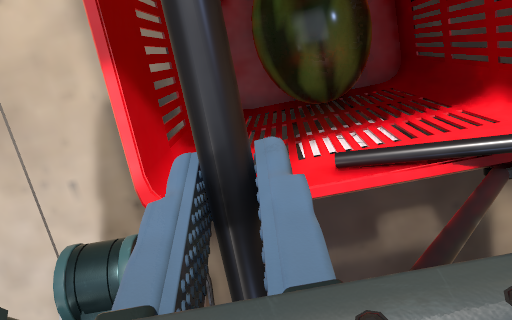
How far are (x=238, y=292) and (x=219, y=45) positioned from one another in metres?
0.08

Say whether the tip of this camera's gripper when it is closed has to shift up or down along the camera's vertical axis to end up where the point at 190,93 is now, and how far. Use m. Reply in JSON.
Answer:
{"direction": "up", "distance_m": 0.023}

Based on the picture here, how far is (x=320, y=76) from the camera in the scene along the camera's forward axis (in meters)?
0.66

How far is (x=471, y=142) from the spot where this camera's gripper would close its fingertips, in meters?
0.32

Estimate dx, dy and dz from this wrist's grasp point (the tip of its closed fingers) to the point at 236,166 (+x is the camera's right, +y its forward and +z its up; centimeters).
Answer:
(0.2, -2.3, 0.1)

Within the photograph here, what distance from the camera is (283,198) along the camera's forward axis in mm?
110

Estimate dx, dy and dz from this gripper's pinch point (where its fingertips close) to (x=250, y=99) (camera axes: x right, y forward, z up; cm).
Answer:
(-0.3, 70.4, 12.9)

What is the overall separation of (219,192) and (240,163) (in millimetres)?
11

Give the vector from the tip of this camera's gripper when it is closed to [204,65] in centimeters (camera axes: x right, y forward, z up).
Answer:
(-0.7, -3.1, 3.1)

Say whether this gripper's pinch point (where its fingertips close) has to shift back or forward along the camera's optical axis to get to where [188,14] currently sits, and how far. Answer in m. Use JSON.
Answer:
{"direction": "back", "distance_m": 0.034}

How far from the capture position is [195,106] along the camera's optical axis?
0.13 m

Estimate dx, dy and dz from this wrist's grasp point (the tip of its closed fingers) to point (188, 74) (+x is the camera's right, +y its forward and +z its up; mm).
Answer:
(-12, -29, 29)

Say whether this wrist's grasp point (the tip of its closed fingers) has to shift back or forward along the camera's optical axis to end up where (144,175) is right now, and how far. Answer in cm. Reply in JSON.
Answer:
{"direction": "forward", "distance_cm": 27.0}

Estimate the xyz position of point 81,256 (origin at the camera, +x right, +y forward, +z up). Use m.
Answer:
(-0.213, 0.505, -0.118)

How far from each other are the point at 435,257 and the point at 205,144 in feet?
0.68

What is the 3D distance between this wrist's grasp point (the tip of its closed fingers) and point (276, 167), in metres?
0.03

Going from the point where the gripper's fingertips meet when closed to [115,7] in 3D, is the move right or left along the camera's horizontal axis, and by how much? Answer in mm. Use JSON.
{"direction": "left", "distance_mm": 134}

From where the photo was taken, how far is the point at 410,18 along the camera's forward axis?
2.496ft

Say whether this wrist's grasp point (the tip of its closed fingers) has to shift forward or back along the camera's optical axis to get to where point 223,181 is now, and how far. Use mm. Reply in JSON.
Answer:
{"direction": "back", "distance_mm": 23}

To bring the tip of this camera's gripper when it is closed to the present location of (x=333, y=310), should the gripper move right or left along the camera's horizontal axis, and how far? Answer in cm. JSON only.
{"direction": "right", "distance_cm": 2.0}
